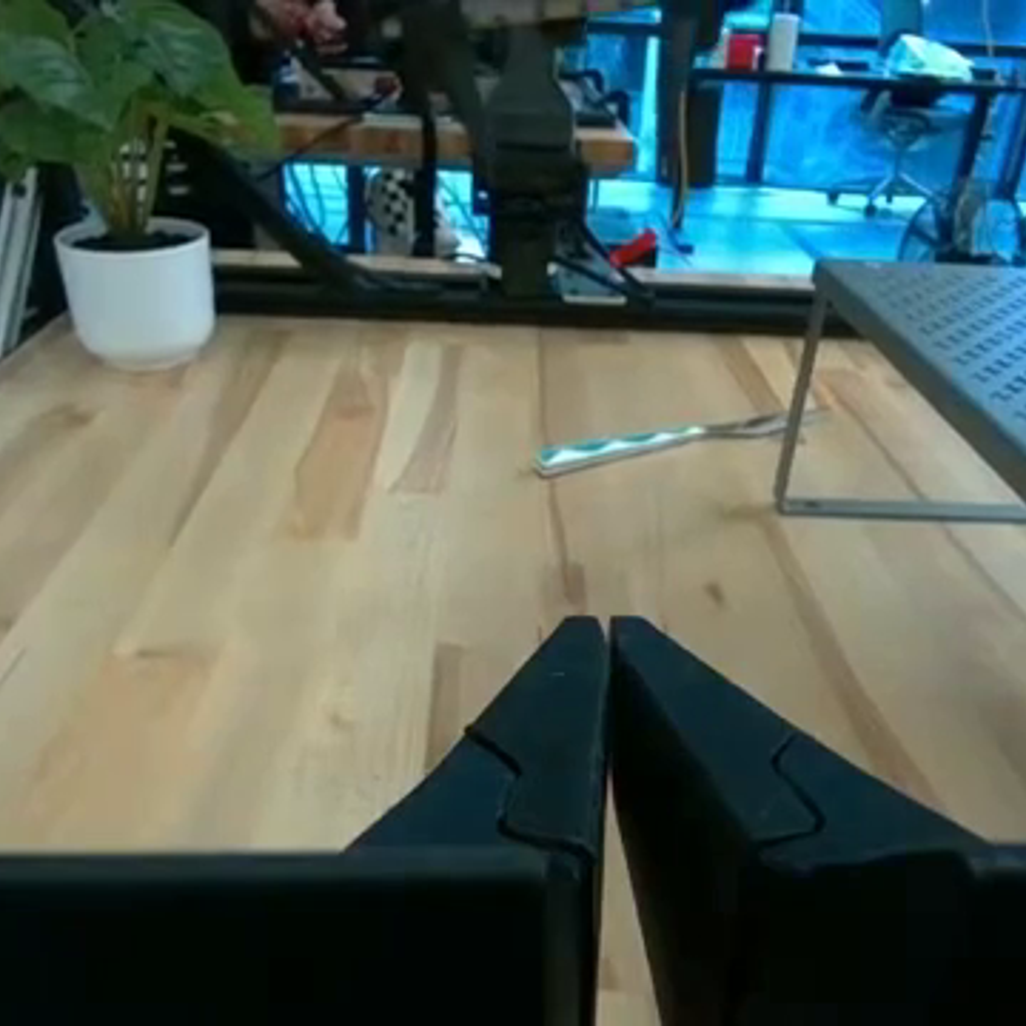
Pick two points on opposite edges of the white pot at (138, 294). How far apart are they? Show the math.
True size ≈ 8.8 cm
Opposite edges: (71, 299), (213, 289)
Apparent size = √((213 − 71)² + (299 − 289)²) = 142 px
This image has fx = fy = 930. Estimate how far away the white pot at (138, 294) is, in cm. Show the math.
Depth = focal length × true size / apparent size = 930 × 8.8 / 142 = 57.6 cm
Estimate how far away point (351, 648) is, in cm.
38.6
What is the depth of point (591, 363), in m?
0.686
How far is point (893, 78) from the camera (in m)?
3.998
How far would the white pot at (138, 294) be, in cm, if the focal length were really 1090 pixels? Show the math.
Depth = focal length × true size / apparent size = 1090 × 8.8 / 142 = 67.5 cm
